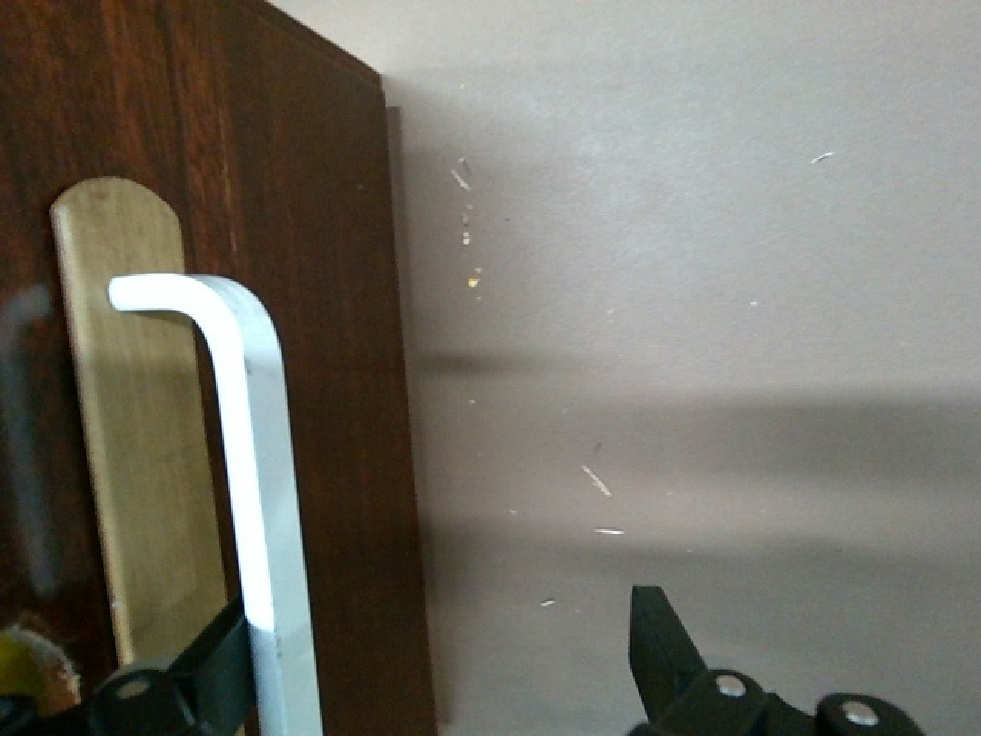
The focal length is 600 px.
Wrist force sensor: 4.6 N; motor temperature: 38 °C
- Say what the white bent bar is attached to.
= A tan plate with a rounded top
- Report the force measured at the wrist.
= 4.6 N
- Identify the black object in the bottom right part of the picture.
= A gripper finger
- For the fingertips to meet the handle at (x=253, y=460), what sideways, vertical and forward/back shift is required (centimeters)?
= left by 3.9, up by 4.8, back by 4.0
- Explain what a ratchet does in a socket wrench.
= It lets the handle swing back without turning the fastener, so it drives in only one direction.
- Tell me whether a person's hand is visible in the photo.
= No, none is visible
